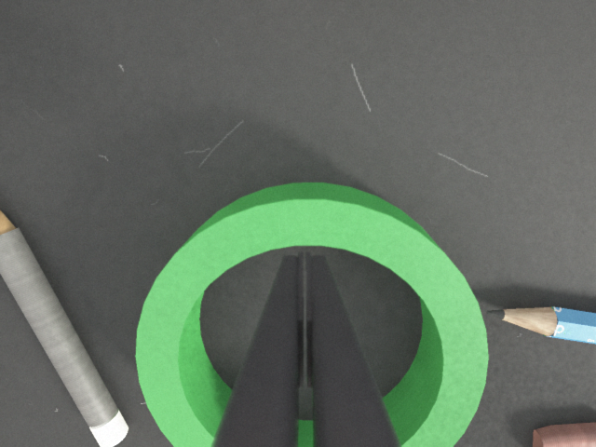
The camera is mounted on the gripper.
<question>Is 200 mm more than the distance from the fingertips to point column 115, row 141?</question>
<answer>Yes</answer>
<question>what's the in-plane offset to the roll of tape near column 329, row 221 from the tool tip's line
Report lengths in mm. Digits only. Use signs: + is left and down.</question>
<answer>[-6, -2]</answer>
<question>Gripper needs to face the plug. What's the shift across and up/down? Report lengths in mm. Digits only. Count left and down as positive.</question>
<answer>[-90, 80]</answer>
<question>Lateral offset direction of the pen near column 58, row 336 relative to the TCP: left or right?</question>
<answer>left</answer>
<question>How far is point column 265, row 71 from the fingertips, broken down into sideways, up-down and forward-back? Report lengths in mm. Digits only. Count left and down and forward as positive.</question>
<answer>[11, -32, 57]</answer>
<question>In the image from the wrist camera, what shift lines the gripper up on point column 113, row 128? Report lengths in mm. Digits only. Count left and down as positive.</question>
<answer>[58, -16]</answer>
